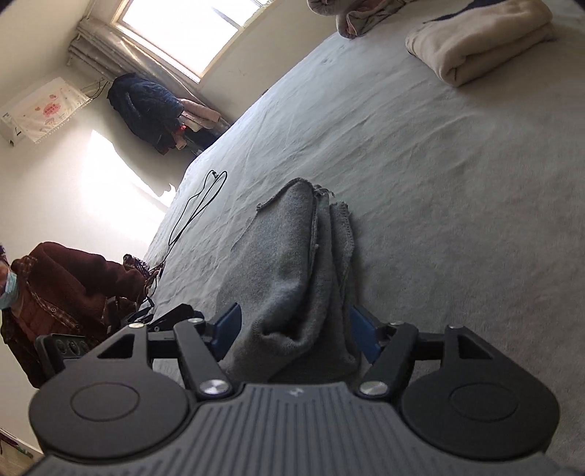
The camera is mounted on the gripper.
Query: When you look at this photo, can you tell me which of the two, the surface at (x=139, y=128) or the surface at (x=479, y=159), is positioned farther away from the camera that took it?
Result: surface at (x=139, y=128)
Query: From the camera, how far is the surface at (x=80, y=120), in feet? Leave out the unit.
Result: 5.9
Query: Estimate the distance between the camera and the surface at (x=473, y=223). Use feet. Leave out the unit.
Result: 0.5
